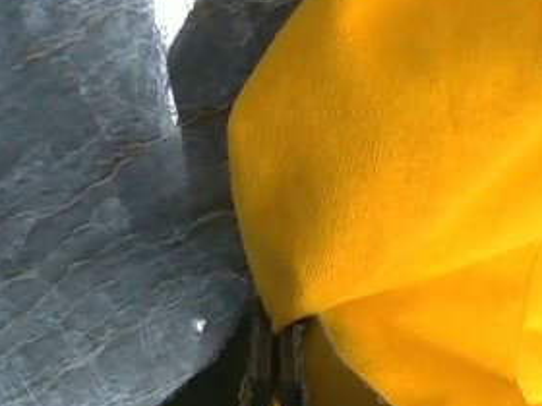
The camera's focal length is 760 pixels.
Query: Camera distance of pixel (x=196, y=292)?
Result: The camera is 14.6 centimetres from pixel (x=196, y=292).
Query: Could you check if pixel (x=254, y=47) is closer to the camera than 20 centimetres?
Result: Yes.
Query: As seen in the photo, which lies farther from the camera: pixel (x=293, y=337) or pixel (x=455, y=345)?
Result: Farther: pixel (x=455, y=345)
Query: Please estimate how far pixel (x=119, y=256) lies from pixel (x=210, y=142).
Result: Around 2.6 centimetres, point to point.
Query: Give the depth of pixel (x=210, y=142) relative to the camera.
Result: About 13.2 centimetres from the camera.
Query: Check whether the distance from the camera to pixel (x=119, y=256) is below 20 centimetres.
Result: Yes.
Query: what is distance of pixel (x=138, y=174) to the camera
Result: 13.0 centimetres from the camera.
Query: Pixel (x=196, y=292) and pixel (x=293, y=337): distance?
Result: It's about 3.2 centimetres.
